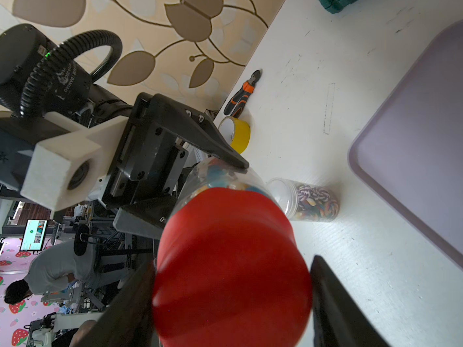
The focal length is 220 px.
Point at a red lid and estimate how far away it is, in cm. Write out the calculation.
Position in the image: (233, 282)
Edges: (157, 268), (307, 268)
Span in the image = 307 − 157 = 150 px
True span ≈ 5.7 cm
Depth = focal length × true span / span in the image = 220 × 5.7 / 150 = 8.4 cm
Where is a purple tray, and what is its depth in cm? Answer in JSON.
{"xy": [458, 106], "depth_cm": 25.4}
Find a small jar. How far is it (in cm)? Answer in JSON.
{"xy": [307, 202], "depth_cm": 30.8}
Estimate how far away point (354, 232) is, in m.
0.32
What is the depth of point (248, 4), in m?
0.61
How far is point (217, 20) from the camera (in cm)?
61.4
